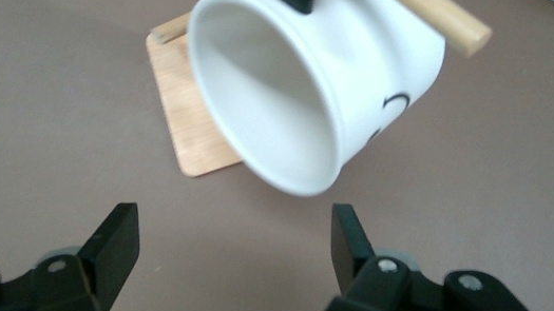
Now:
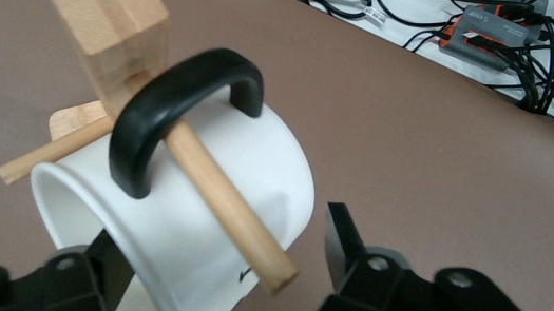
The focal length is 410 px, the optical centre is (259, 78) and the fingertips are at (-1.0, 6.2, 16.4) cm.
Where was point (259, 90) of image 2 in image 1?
out of view
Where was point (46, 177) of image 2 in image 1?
[215, 7]
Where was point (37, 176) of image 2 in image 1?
[198, 17]
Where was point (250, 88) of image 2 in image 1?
out of view
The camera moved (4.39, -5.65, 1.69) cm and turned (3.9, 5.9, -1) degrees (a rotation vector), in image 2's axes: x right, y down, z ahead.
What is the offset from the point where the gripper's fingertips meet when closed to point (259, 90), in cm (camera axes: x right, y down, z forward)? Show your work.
In image 1: out of view, so can't triangulate
Depth: about 15.2 cm
Right of the camera = (x - centre x) * depth / focal length = (259 - 259) * 15.2 / 410 = 0.0 cm
Down from the camera = (y - centre y) * depth / focal length = (90 - 78) * 15.2 / 410 = 0.4 cm
Offset = (right, down, depth) - fingertips = (0.0, 0.4, 15.2) - (-1.0, 6.2, 16.4) = (1.0, -5.8, -1.2) cm
Is that point where the fingertips would close? no
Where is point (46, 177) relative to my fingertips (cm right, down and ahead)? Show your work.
In image 1: (215, 7)
Lens distortion: small
Without the rotation = (215, 7) rotated by (-3.9, -5.9, 1) degrees = (173, 33)
Shift in y = 33 - 177 = -144 px
Pixels from centre = 33 - 78 = -45 px
Depth = (focal length * move down - pixels from centre * move ahead) / shift = (410 * (-5.65) - (-45) * 1.69) / (-144) = (-2316.5 - (-76.05)) / (-144) = -2240.45 / (-144) = 15.6 cm
Right of the camera = (x - centre x) * depth / focal length = (46 - 259) * 15.6 / 410 = -8.1 cm
Down from the camera = (y - centre y) * depth / focal length = (177 - 78) * 15.6 / 410 = 3.8 cm
Offset = (right, down, depth) - fingertips = (-8.1, 3.8, 15.6) - (-1.0, 6.2, 16.4) = (-7.1, -2.4, -0.8) cm
Is that point where the fingertips would close? no
